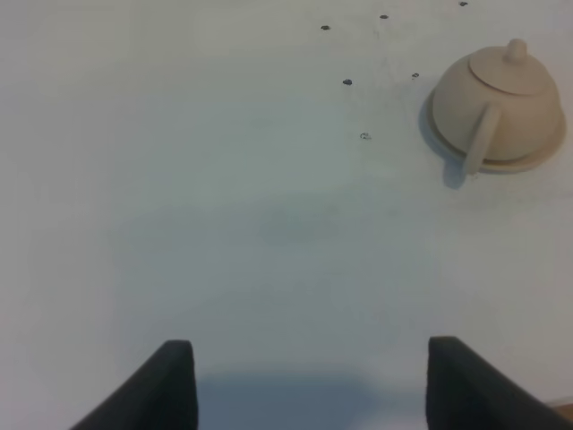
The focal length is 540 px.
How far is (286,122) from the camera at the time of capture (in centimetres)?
42.1

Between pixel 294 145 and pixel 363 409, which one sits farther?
pixel 294 145

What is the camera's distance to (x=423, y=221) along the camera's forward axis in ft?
1.216

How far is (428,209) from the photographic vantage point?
377 mm

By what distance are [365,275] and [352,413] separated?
3.36 inches

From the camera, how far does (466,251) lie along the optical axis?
0.361 metres

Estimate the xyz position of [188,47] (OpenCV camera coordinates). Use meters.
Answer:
(-0.089, -0.146, 0.471)

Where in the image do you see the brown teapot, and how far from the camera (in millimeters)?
(493, 100), 355 millimeters

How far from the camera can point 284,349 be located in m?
0.316

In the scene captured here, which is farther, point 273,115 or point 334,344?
point 273,115

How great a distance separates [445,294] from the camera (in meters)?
0.341

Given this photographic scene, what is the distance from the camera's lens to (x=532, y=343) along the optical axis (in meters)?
0.325

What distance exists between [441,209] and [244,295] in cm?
15.0

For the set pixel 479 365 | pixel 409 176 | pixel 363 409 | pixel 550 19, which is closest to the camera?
pixel 479 365

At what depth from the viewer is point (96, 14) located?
0.496m

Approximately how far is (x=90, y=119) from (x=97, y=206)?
0.085 metres

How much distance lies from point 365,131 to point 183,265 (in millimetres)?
173

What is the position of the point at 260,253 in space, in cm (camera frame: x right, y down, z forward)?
(-2.0, 2.4, 35.2)
